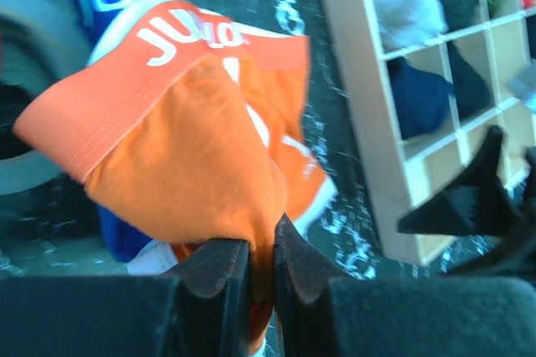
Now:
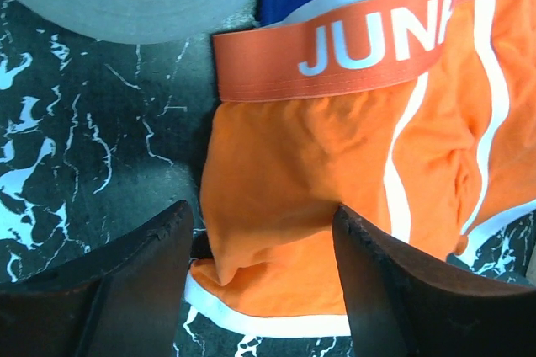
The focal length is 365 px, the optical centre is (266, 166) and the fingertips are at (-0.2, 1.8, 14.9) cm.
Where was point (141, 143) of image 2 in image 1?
[44, 259]
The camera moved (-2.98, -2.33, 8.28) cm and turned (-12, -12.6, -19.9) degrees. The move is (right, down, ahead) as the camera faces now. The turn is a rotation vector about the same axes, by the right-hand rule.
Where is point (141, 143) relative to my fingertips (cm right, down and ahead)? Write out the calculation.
Same point in image 1: (44, 259)
Lens distortion: small
Without the rotation = (44, 259) rotated by (12, 12.6, 19.9) degrees = (139, 118)
Parallax in y = 118 - 143 = -25 px
Pixels from centre = 118 - 166 = -48 px
Depth = (focal length · move down - pixels from centre · move ahead) / parallax = (365 · (-2.33) - (-48) · 8.28) / (-25) = (-850.45 - (-397.44)) / (-25) = -453.01 / (-25) = 18.1 cm
Right of the camera = (x - centre x) · depth / focal length = (141 - 266) · 18.1 / 365 = -6.2 cm
Down from the camera = (y - centre y) · depth / focal length = (143 - 166) · 18.1 / 365 = -1.1 cm
Offset = (right, down, depth) - fingertips = (-6.2, -1.1, 18.1) - (-0.2, 1.8, 14.9) = (-6.0, -2.9, 3.2) cm
Between the fingers? no
